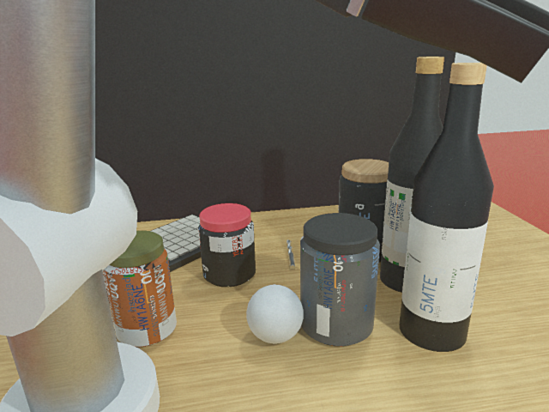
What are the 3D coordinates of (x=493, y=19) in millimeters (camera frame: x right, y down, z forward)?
(96, -81, 185)

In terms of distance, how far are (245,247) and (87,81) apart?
1.142ft

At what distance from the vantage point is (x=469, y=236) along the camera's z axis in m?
0.417

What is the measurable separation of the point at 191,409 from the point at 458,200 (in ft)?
1.061

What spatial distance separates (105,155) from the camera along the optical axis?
3.053 ft

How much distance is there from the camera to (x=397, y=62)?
95.9 centimetres

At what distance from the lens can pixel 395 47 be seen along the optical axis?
3.103 feet

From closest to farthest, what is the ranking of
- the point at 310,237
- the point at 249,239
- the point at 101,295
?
the point at 101,295
the point at 310,237
the point at 249,239

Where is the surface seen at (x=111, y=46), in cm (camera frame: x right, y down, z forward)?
(-32.9, -32.1, 85.4)

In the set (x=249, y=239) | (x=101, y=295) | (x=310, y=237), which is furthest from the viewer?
(x=249, y=239)

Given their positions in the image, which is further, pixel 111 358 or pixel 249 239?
pixel 249 239

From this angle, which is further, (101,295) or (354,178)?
(354,178)

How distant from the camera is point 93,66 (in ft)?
0.934

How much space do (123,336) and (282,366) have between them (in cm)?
18.3

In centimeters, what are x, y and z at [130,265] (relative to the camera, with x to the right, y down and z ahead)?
(-15.1, 6.3, 44.7)

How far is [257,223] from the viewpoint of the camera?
803mm

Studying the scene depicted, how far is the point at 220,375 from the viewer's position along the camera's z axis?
446 millimetres

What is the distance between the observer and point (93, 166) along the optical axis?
31.4 centimetres

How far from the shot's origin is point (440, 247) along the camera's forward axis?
42.6cm

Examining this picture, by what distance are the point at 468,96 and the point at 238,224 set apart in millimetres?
315

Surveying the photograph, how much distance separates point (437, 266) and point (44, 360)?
14.38 inches

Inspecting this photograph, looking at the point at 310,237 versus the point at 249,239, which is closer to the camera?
the point at 310,237

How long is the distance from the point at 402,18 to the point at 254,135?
0.790 m
